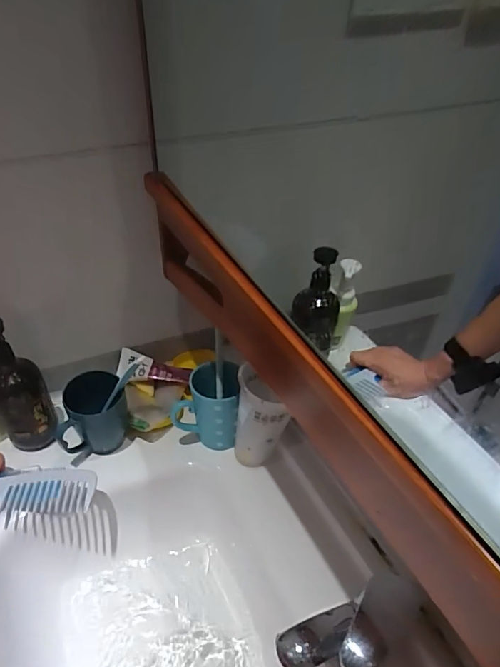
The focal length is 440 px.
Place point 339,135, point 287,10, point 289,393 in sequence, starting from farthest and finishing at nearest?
point 339,135
point 287,10
point 289,393

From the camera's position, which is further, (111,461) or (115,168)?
(111,461)

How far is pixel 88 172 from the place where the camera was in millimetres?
572

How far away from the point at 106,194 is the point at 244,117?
0.306 meters

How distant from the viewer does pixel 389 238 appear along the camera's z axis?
0.843m

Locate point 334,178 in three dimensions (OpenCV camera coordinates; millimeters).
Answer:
(125, -228, 736)

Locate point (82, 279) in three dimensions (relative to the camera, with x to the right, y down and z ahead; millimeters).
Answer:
(-291, -88, 753)

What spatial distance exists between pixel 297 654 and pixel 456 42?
765mm

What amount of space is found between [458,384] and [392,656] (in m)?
0.459

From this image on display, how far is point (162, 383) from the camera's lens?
27.65 inches

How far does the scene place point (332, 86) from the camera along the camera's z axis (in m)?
0.702

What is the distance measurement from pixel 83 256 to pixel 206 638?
60.6 cm

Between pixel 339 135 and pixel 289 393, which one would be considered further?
pixel 339 135

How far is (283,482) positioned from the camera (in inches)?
24.10

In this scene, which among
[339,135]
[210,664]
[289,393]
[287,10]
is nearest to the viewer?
[289,393]

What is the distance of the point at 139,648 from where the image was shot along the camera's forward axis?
0.523 meters

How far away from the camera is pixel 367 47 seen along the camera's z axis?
0.626m

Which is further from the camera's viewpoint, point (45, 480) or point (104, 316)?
point (104, 316)

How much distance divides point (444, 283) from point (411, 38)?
0.458 m

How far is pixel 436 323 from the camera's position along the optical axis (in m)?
1.011

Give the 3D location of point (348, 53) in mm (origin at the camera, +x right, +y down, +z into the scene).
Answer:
(118, -344, 631)

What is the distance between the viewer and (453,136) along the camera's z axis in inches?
29.44

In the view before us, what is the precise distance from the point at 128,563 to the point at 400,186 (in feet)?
2.397
